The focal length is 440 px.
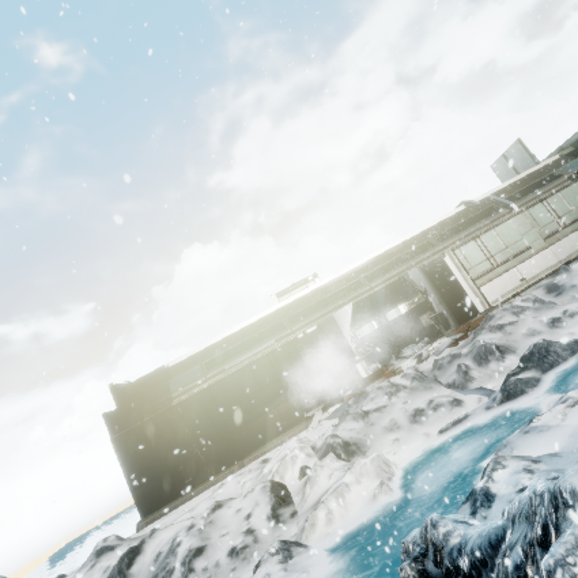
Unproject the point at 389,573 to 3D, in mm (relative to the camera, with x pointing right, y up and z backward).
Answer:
(1414, -3938, -6554)

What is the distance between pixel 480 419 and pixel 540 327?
4323 millimetres

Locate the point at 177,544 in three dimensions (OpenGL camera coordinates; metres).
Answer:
(-2.31, -5.24, -9.71)

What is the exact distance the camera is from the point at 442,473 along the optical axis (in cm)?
871

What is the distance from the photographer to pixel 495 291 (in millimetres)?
17092

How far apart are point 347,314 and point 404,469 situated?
7213mm

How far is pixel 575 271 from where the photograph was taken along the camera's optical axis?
14812 mm

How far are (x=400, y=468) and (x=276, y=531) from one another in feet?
9.16

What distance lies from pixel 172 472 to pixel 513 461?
39.7 ft

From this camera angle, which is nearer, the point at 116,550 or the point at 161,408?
the point at 116,550

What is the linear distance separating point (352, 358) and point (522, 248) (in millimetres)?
8459

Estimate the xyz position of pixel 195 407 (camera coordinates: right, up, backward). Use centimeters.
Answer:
(-326, -404, -1576)

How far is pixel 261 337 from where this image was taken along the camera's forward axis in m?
21.8

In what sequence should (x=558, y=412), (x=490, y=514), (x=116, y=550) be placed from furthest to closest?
1. (x=116, y=550)
2. (x=558, y=412)
3. (x=490, y=514)

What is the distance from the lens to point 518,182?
21084mm

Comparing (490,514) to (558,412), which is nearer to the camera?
(490,514)

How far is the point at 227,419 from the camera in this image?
15.7m

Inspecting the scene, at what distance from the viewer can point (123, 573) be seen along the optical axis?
408 inches

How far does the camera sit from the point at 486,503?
549 centimetres

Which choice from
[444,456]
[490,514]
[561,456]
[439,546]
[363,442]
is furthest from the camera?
[363,442]

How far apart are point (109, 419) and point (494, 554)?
14588mm

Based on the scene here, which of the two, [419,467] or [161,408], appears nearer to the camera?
[419,467]

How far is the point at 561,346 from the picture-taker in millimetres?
10021
